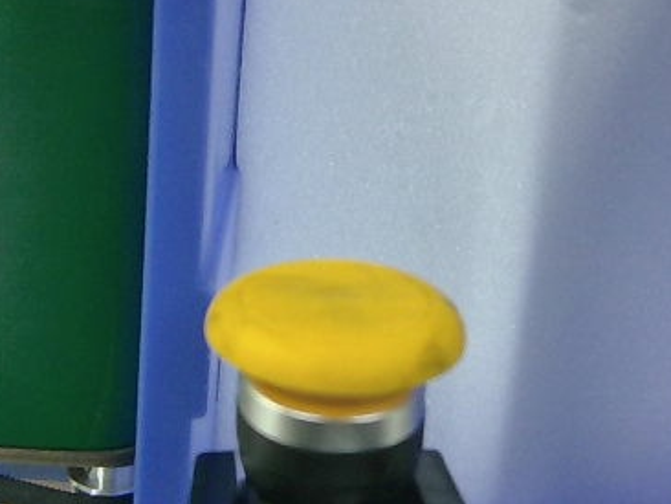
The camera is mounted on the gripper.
- depth to the yellow button at (x=330, y=334) (millimetres): 133
- the yellow button at (x=330, y=334) long side (millimetres): 42
